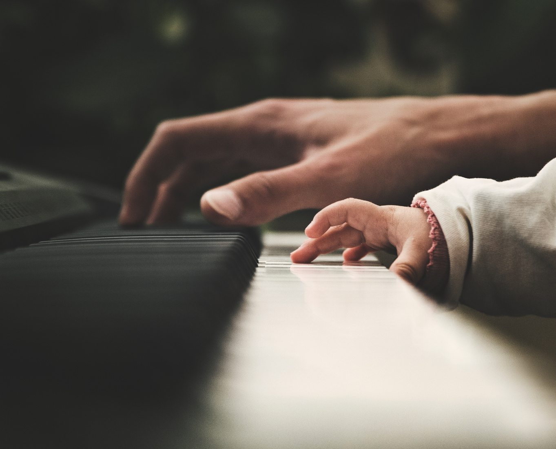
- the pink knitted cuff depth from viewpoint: 30 cm
